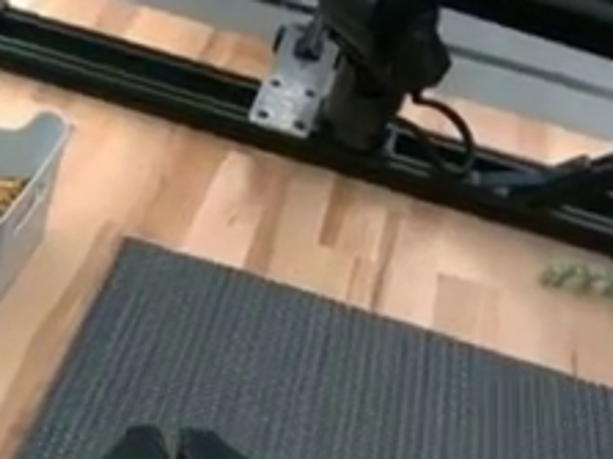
Q1. How much greater is the camera distance to the surface at [213, 125] than to the surface at [108, 408]? (in millimetres) Just the number.
A1. 241

Q2. Give me the range from the camera to the surface at [364, 311]. (in millimetres) Just the number.
A2. 614

Q3. What's the range from the camera to the surface at [268, 105]? (in millimetres) Just the number.
A3. 747

Q4. What depth would a depth sensor at the camera report for the surface at [405, 53]? (in millimetres) Just the number.
A4. 695

Q5. From the camera, how far is the surface at [372, 251]? (in millimetres) Just the number.
A5. 669

Q6. At what distance from the camera does the surface at [531, 61] appear? (in millimetres) Just the number.
A6. 2812

